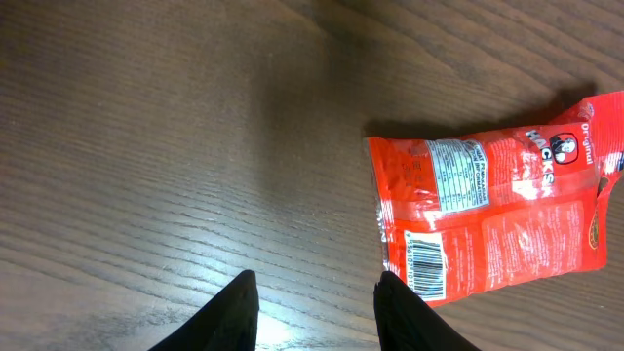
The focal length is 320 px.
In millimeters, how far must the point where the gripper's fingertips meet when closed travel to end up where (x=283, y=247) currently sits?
103

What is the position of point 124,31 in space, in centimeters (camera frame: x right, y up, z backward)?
(-10.7, 8.1, -17.7)

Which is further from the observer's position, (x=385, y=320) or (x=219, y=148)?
(x=219, y=148)

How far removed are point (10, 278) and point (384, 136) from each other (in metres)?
0.232

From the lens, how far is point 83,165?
0.178 metres

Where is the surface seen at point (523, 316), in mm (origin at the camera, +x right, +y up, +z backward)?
(146, -98, -219)

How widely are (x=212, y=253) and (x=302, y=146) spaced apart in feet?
0.277

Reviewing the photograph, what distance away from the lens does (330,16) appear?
190mm

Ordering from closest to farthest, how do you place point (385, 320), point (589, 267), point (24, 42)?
1. point (385, 320)
2. point (24, 42)
3. point (589, 267)

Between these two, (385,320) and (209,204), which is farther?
(209,204)

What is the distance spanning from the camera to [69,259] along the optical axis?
181 millimetres

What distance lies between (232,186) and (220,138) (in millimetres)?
29

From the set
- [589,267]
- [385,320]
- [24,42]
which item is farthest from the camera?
[589,267]

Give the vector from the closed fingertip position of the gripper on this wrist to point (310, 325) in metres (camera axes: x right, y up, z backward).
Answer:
(-0.002, -0.061, -0.106)

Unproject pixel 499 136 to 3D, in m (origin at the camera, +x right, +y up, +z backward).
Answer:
(0.107, 0.023, -0.182)

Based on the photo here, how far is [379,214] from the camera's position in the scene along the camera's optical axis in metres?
0.192

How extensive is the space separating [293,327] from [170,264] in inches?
3.36

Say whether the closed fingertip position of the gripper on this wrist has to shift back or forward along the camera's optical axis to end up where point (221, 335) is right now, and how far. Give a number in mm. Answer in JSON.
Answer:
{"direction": "back", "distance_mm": 29}

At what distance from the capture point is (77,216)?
0.589 feet

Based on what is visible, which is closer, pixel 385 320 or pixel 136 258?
pixel 385 320

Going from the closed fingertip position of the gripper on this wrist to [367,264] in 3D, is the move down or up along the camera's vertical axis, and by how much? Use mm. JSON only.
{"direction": "down", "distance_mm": 23}

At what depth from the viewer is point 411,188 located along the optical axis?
0.588 ft

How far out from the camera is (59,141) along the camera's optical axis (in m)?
0.176

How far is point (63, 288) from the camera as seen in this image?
181 millimetres

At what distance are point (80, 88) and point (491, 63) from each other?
0.819 feet

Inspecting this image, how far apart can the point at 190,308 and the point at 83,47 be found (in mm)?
162

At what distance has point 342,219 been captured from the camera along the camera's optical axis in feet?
0.653
